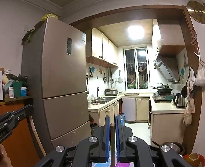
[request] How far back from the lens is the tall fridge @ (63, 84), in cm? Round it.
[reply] Roughly 91 cm
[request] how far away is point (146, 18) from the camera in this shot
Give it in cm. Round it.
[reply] Roughly 122 cm
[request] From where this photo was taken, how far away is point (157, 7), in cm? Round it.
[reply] Roughly 94 cm
